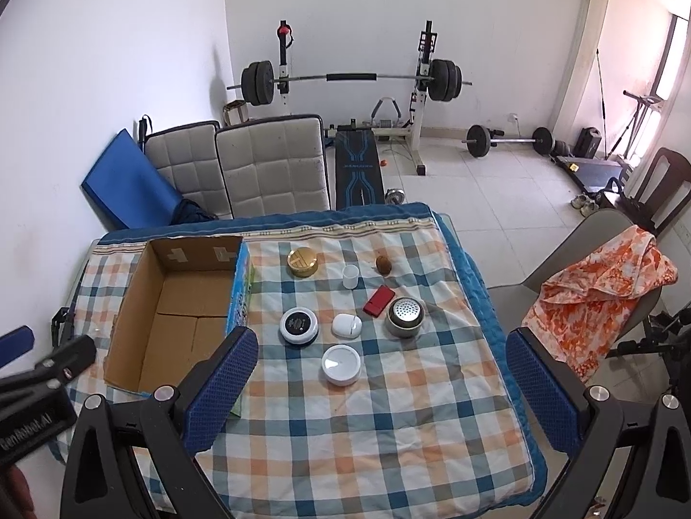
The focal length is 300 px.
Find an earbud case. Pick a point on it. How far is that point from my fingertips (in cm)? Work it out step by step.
Where the fingertips would meet: at (383, 325), depth ≈ 12.9 cm
Earbud case: at (346, 325), depth ≈ 56.5 cm
Forward = object depth − fingertip depth = 56.5 − 12.9 = 43.6 cm
Right of the fingertips ≈ -6.8 cm
Down from the fingertips ≈ 12.3 cm
Total distance = √(forward² + right² + down²) = √(43.6² + (-6.8)² + 12.3²) = 45.8 cm
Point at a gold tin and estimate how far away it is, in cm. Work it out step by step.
Position in the image: (302, 263)
Edge pixels: (287, 265), (318, 259)
Apparent span = √((318 − 287)² + (265 − 259)²) = 32 px
Physical span ≈ 7.0 cm
Depth = focal length × physical span / apparent span = 300 × 7.0 / 32 = 65.6 cm
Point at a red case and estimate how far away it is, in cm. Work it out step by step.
Position in the image: (379, 301)
Edge pixels: (368, 314), (390, 288)
Apparent span = √((390 − 368)² + (314 − 288)²) = 34 px
Physical span ≈ 7.3 cm
Depth = focal length × physical span / apparent span = 300 × 7.3 / 34 = 64.4 cm
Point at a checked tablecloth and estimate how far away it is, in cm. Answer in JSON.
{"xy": [365, 423], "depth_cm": 43.8}
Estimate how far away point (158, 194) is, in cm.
97.6
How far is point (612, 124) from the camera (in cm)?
256.8
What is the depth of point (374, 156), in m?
2.02
